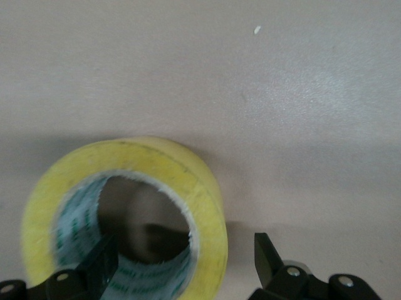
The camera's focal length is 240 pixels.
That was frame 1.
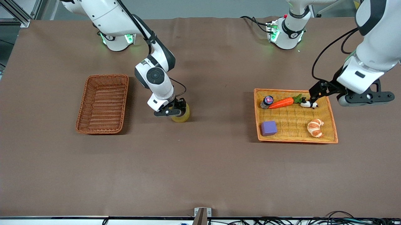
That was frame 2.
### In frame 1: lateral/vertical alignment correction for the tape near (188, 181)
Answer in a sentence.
The planar move that aligns the end effector with the tape near (188, 181) is 0.2 inches to the right and 2.0 inches up.

